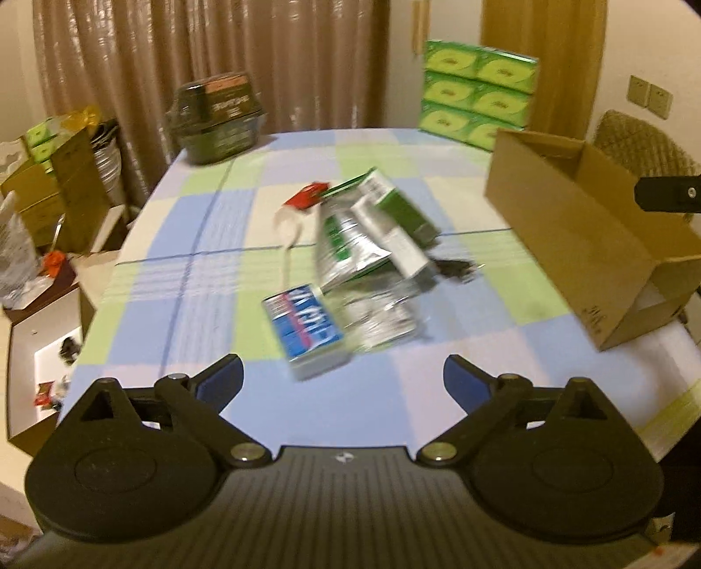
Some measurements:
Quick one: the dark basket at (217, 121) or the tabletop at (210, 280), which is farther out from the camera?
the dark basket
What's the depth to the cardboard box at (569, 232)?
31.2 cm
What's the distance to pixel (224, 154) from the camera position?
60.7 cm
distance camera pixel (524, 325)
31.2 cm
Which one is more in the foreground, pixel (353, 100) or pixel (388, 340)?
pixel (388, 340)
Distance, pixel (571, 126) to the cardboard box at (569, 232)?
83.6 cm
